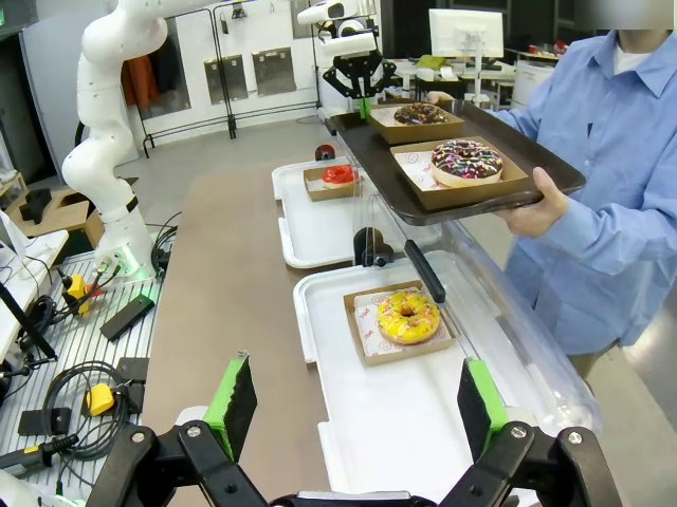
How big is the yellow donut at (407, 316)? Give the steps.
Real span ~ 9.1 cm
Edge pixels: (378, 317), (439, 317)
Span in the image = 439 - 378 = 61 px
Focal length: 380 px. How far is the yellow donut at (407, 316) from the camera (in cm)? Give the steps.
Distance from the camera = focal length * real span / span in the image = 380 * 9.1 / 61 = 56.7 cm
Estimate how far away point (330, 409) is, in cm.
46.4
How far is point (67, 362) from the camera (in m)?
0.719
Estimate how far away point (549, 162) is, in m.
0.463
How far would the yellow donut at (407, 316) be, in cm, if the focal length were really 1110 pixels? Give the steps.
Distance from the camera = focal length * real span / span in the image = 1110 * 9.1 / 61 = 165.6 cm
